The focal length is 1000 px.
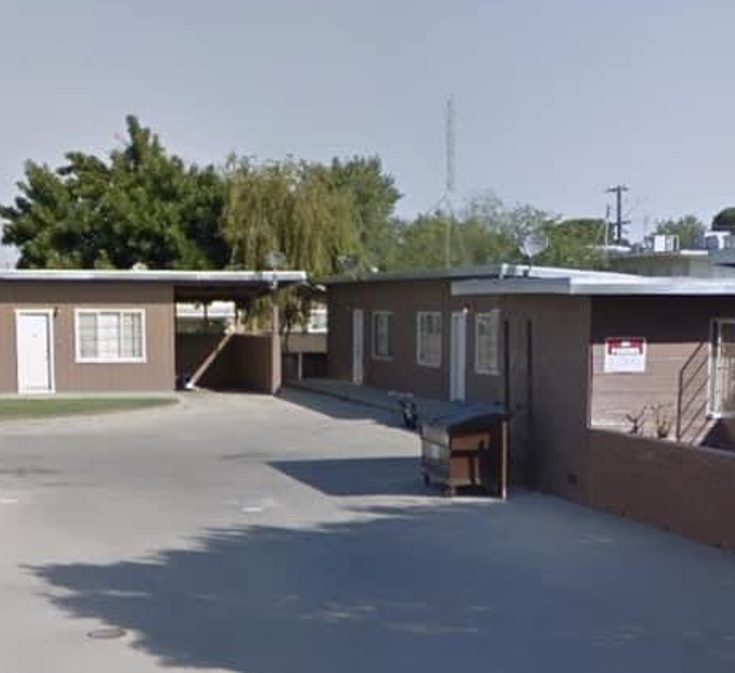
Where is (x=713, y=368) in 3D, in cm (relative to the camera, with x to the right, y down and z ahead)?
(465, 42, 1424)

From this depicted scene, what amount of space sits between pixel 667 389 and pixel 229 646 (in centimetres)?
823

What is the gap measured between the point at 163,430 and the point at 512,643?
13466mm

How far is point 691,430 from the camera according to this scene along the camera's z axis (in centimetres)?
1416

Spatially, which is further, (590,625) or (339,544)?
(339,544)

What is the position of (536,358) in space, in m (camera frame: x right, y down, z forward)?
(2.35, 0.31, 14.55)

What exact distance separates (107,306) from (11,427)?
6376mm

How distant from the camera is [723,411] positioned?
14.5m

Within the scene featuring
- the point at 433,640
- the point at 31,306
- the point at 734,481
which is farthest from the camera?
the point at 31,306

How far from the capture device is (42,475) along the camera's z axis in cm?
1464

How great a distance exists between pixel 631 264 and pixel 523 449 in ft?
60.1

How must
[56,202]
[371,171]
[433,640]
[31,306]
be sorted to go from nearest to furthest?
[433,640]
[31,306]
[56,202]
[371,171]

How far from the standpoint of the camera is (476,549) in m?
10.7

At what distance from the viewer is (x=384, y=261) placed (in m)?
55.5

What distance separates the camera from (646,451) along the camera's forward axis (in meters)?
12.0

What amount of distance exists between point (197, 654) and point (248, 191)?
25903 mm

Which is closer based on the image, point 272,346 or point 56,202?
point 272,346

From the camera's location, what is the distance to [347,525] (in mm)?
11737

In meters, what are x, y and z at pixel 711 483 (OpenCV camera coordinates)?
(3.56, 1.53, 11.01)

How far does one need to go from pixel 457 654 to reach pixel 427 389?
55.2 ft

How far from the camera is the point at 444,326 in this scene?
76.0 ft

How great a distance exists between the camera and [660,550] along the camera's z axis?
10789mm

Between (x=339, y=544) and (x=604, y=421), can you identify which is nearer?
(x=339, y=544)
